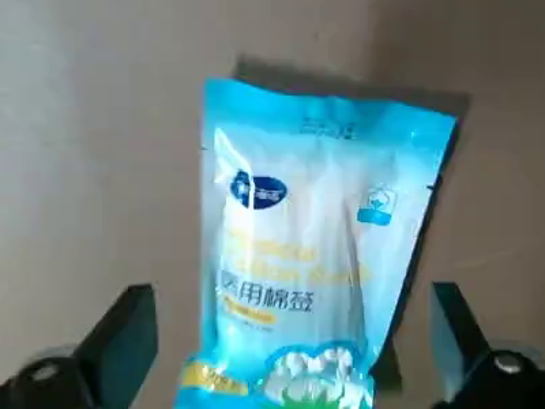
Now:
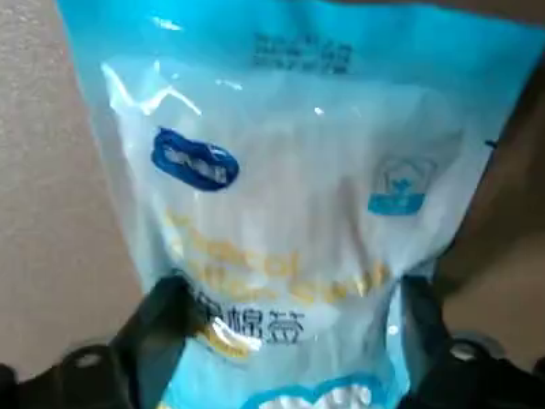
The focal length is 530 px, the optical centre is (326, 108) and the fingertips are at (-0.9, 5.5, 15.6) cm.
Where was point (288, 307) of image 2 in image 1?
[304, 287]
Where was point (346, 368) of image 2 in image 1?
[337, 334]
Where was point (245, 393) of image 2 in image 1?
[273, 346]
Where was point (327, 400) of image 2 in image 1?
[321, 358]
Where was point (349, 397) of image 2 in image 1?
[337, 357]
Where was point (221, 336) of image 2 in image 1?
[258, 308]
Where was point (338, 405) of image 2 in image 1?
[329, 362]
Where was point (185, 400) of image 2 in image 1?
[224, 357]
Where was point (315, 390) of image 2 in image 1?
[317, 348]
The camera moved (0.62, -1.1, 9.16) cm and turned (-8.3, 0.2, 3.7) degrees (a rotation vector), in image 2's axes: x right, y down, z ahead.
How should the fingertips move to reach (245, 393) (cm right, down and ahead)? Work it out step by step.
In image 1: (273, 346)
Lens distortion: small
With the camera's turn undone = (273, 346) rotated by (8.3, -0.2, -3.7) degrees = (286, 262)
Disparity in y = 262 − 393 = -131 px
Pixels from centre = 262 − 108 = 154 px
Depth = (focal length × move down − pixels from centre × move ahead) ÷ disparity = (530 × (-1.1) − 154 × 9.16) ÷ (-131) = (-583 − 1410.64) ÷ (-131) = -1993.64 ÷ (-131) = 15.2 cm
Right of the camera = (x − centre x) × depth ÷ focal length = (245 − 326) × 15.2 ÷ 530 = -2.3 cm
Down from the camera = (y − centre y) × depth ÷ focal length = (393 − 108) × 15.2 ÷ 530 = 8.2 cm
Offset = (right, down, depth) − fingertips = (-2.3, 8.2, 15.2) − (-0.9, 5.5, 15.6) = (-1.4, 2.7, -0.4) cm
Between the fingers? no
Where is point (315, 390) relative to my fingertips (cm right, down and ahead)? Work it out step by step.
In image 1: (317, 348)
Lens distortion: small
With the camera's turn undone = (317, 348) rotated by (8.3, -0.2, -3.7) degrees = (328, 261)
Disparity in y = 261 − 390 = -129 px
Pixels from centre = 261 − 108 = 153 px
Depth = (focal length × move down − pixels from centre × move ahead) ÷ disparity = (530 × (-1.1) − 153 × 9.16) ÷ (-129) = (-583 − 1401.48) ÷ (-129) = -1984.48 ÷ (-129) = 15.4 cm
Right of the camera = (x − centre x) × depth ÷ focal length = (315 − 326) × 15.4 ÷ 530 = -0.3 cm
Down from the camera = (y − centre y) × depth ÷ focal length = (390 − 108) × 15.4 ÷ 530 = 8.2 cm
Offset = (right, down, depth) − fingertips = (-0.3, 8.2, 15.4) − (-0.9, 5.5, 15.6) = (0.6, 2.7, -0.2) cm
Between the fingers? no
